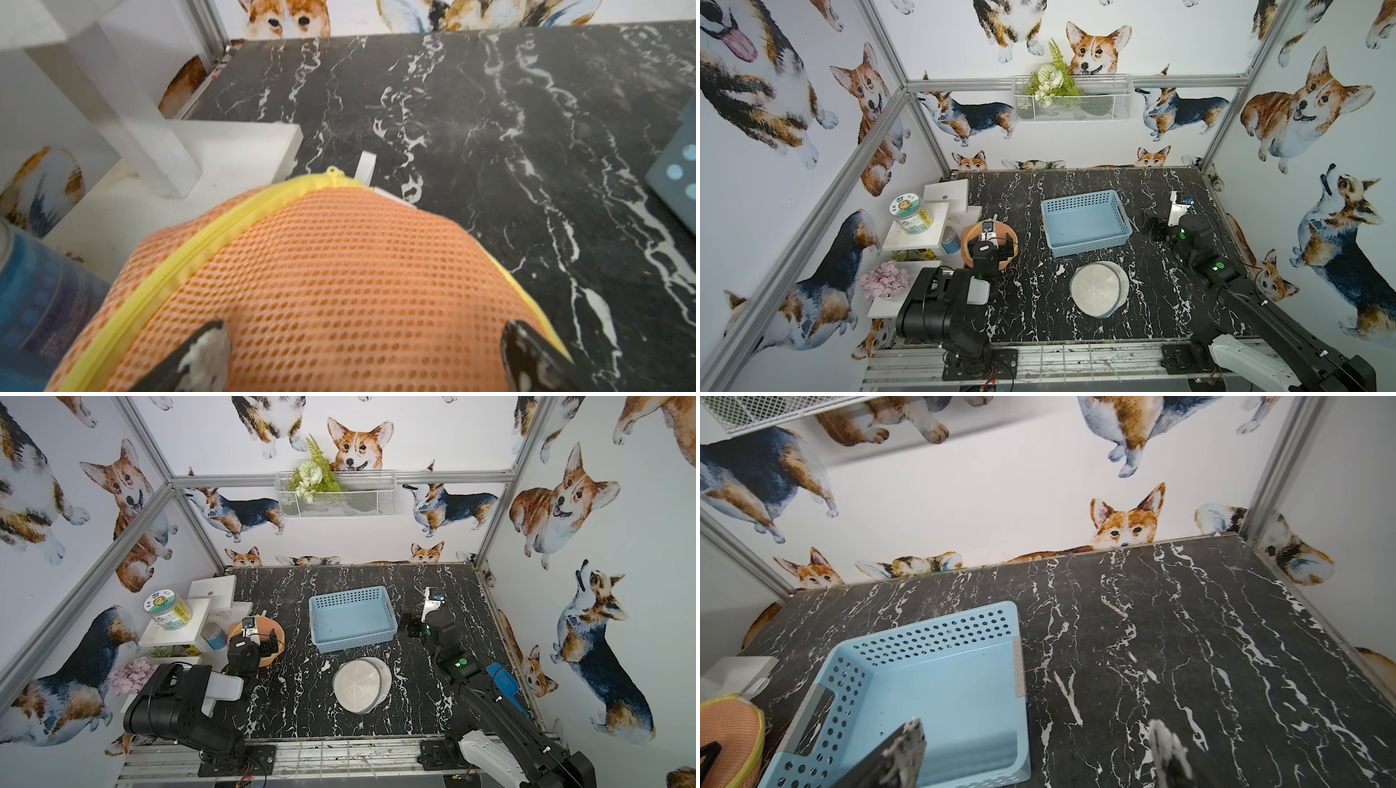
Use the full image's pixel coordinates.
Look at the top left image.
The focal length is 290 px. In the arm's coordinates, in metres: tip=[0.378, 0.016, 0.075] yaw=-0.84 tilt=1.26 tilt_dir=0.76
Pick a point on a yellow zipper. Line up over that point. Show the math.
Yellow zipper: at (214, 228)
Where the gripper would land: (369, 344)
Gap right in the image ≈ -0.064 m
Gap up in the image ≈ 0.038 m
Image right, in the arm's axes = (cos(yaw), sin(yaw)) = (cos(-0.84), sin(-0.84)) = (0.667, -0.745)
Image up, in the arm's axes = (-sin(yaw), cos(yaw)) = (0.745, 0.667)
Move = gap right × image right + gap up × image up = -0.064 × (0.667, -0.745) + 0.038 × (0.745, 0.667) = (-0.014, 0.073) m
Target = tip + move = (0.378, 0.016) + (-0.014, 0.073) = (0.364, 0.089) m
Distance to move = √((-0.014)² + 0.073²) = 0.074 m
Lined up before moving (within 0.02 m)? 0.074 ≥ 0.02, so no
